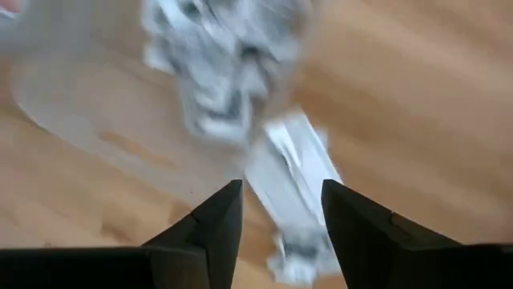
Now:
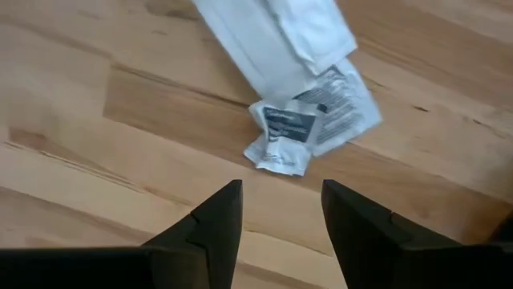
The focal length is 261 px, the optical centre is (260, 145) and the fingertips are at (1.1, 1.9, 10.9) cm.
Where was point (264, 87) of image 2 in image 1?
[283, 224]
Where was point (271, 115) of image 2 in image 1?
[288, 243]
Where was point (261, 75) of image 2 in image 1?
[282, 216]
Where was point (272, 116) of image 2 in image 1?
[288, 244]
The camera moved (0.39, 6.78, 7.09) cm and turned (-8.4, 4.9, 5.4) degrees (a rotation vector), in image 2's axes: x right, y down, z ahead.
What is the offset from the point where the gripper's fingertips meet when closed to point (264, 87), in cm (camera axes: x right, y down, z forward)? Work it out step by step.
In image 1: (283, 224)
Lens distortion: small
Corrected for the turn = (283, 224) rotated by (8.4, -4.9, -5.4) degrees = (266, 182)
Disparity in y = 182 - 87 = 95 px
Pixels from centre = 182 - 145 = 37 px
Depth = (focal length * move down - pixels from centre * move ahead) / disparity = (261 * 6.78 - 37 * 7.09) / 95 = (1769.58 - 262.33) / 95 = 1507.25 / 95 = 15.9 cm
Right of the camera = (x - centre x) * depth / focal length = (264 - 260) * 15.9 / 261 = 0.2 cm
Down from the camera = (y - centre y) * depth / focal length = (87 - 145) * 15.9 / 261 = -3.5 cm
From the fingertips = (right, down, depth) - fingertips = (0.2, -3.5, 15.9) - (1.1, 1.9, 10.9) = (-0.9, -5.4, 5.0) cm
Between the fingers? no
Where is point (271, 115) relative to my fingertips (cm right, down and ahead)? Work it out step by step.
In image 1: (288, 243)
Lens distortion: small
Corrected for the turn = (288, 243) rotated by (8.4, -4.9, -5.4) degrees = (272, 199)
Disparity in y = 199 - 115 = 84 px
Pixels from centre = 199 - 145 = 54 px
Depth = (focal length * move down - pixels from centre * move ahead) / disparity = (261 * 6.78 - 54 * 7.09) / 84 = (1769.58 - 382.86) / 84 = 1386.72 / 84 = 16.5 cm
Right of the camera = (x - centre x) * depth / focal length = (271 - 260) * 16.5 / 261 = 0.7 cm
Down from the camera = (y - centre y) * depth / focal length = (115 - 145) * 16.5 / 261 = -1.9 cm
From the fingertips = (right, down, depth) - fingertips = (0.7, -1.9, 16.5) - (1.1, 1.9, 10.9) = (-0.4, -3.8, 5.6) cm
Between the fingers? no
